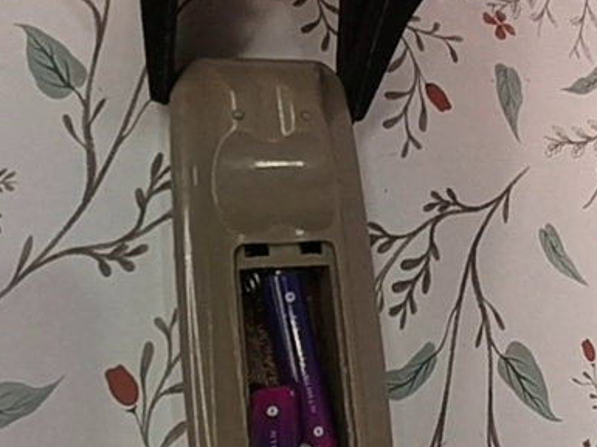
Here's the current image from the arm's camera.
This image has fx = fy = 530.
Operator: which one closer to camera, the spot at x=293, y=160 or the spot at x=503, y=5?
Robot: Of the spot at x=293, y=160 and the spot at x=503, y=5, the one in front from the camera's view is the spot at x=293, y=160.
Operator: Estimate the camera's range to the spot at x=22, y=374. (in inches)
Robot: The distance from the camera to the spot at x=22, y=374 is 4.6 in.
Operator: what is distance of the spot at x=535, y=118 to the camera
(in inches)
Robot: By my estimate, the spot at x=535, y=118 is 7.2 in from the camera.
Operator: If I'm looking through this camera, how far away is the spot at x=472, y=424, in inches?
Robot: The spot at x=472, y=424 appears at a camera distance of 5.6 in.
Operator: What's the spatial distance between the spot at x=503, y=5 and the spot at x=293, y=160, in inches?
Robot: Measured in 3D, the distance from the spot at x=503, y=5 to the spot at x=293, y=160 is 5.4 in.
